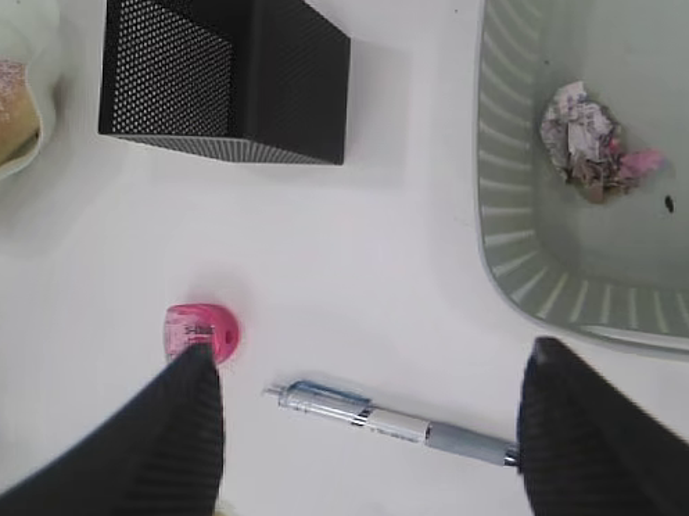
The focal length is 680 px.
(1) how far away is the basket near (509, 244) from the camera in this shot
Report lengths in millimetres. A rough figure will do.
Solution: Roughly 286 mm.
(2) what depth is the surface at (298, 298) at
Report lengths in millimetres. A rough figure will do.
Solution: The surface at (298, 298) sits about 387 mm away.
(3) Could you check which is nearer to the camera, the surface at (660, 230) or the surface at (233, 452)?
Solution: Should be the surface at (660, 230).
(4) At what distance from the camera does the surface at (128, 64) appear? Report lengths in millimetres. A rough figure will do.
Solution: Maybe 303 mm.
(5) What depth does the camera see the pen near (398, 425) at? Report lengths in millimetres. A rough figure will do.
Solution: It's 357 mm away.
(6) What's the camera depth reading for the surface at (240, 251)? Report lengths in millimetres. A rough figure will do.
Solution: I'd say 400 mm.
